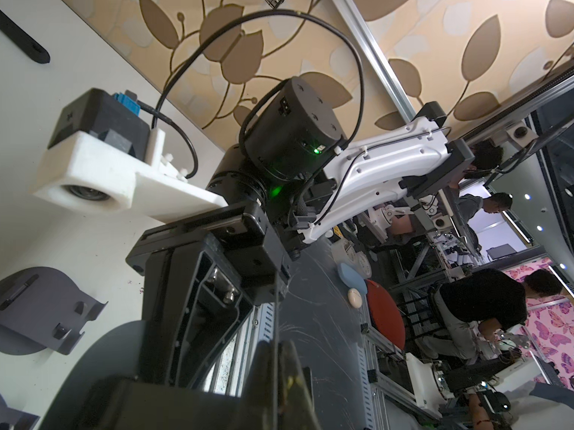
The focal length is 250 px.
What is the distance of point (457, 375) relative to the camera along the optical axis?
824mm

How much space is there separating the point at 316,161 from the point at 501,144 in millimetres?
718

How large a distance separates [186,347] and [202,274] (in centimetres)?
3.7

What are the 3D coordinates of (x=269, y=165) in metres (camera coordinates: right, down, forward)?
(-0.015, -0.039, 0.212)

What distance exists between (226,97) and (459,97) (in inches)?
23.06

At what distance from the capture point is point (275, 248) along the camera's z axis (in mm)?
175

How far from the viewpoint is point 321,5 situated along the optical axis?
0.531m

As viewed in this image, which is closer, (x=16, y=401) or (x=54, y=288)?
(x=16, y=401)

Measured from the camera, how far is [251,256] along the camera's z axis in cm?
16.3

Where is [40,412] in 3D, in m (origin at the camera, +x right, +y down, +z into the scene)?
(-0.243, 0.182, 0.237)

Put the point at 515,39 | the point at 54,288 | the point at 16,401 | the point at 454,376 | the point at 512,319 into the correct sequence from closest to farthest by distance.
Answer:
the point at 16,401, the point at 54,288, the point at 515,39, the point at 454,376, the point at 512,319

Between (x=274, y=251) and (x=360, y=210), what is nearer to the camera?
(x=274, y=251)

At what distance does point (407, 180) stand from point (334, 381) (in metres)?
0.471

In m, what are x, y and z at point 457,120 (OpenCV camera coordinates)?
(0.438, -0.228, 0.663)

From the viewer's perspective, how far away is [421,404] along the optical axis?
0.815 m

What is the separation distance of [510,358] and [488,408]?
0.158m

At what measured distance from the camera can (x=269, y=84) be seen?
2.099 ft

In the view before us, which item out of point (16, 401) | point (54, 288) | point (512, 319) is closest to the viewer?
point (16, 401)

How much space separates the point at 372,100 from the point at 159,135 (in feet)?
2.051

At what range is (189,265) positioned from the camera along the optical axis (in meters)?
0.136

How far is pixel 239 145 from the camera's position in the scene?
0.222m

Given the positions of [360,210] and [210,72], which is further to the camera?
[210,72]

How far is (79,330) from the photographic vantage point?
10.66 inches
